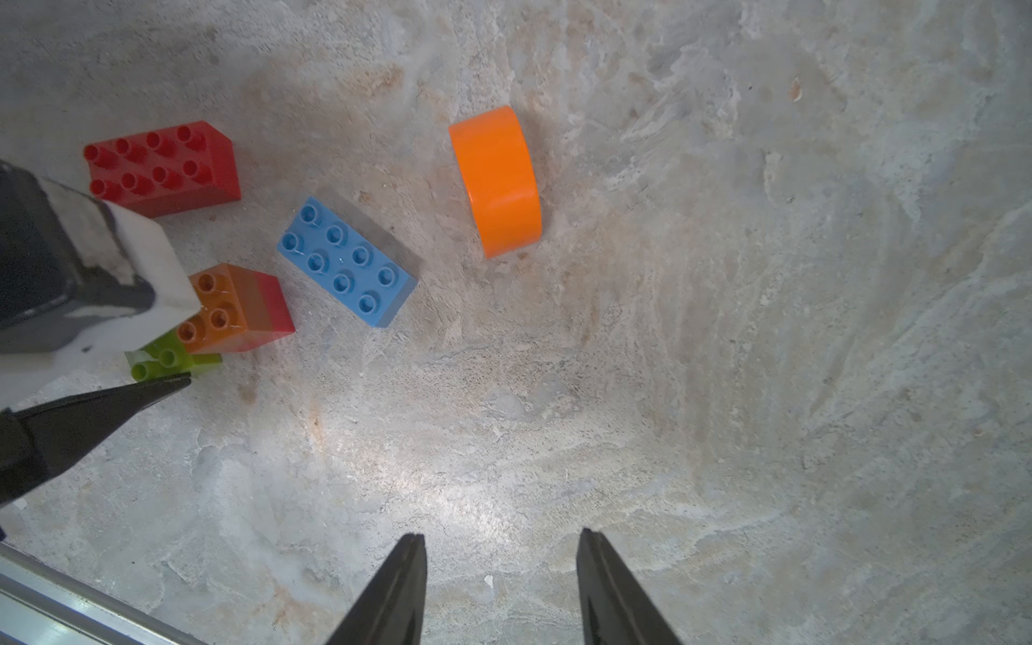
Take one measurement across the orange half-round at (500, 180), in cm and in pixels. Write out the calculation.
Actual span ≈ 3.2 cm
Edges: (466, 191), (533, 171)
Span in pixels = √((533 − 466)² + (191 − 171)²) = 70 px
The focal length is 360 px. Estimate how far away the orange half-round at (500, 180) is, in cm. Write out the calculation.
Depth = focal length × actual span / span in pixels = 360 × 3.2 / 70 = 16.5 cm
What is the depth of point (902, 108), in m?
0.196
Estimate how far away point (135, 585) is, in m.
0.212
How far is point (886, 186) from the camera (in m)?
0.197
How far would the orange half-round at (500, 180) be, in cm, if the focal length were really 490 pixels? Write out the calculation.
Depth = focal length × actual span / span in pixels = 490 × 3.2 / 70 = 22.4 cm
